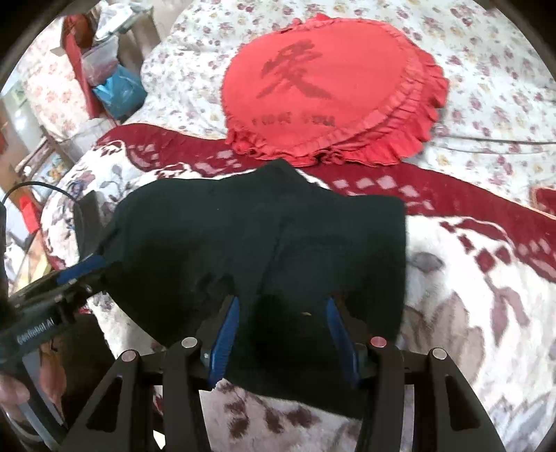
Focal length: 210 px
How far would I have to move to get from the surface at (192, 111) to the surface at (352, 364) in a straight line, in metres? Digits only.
0.656

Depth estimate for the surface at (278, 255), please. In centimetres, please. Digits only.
17.1

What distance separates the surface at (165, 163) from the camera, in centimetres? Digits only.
42.2

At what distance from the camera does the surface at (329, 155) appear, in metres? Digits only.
0.276

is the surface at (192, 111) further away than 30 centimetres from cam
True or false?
true

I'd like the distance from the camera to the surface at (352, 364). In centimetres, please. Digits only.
6.9

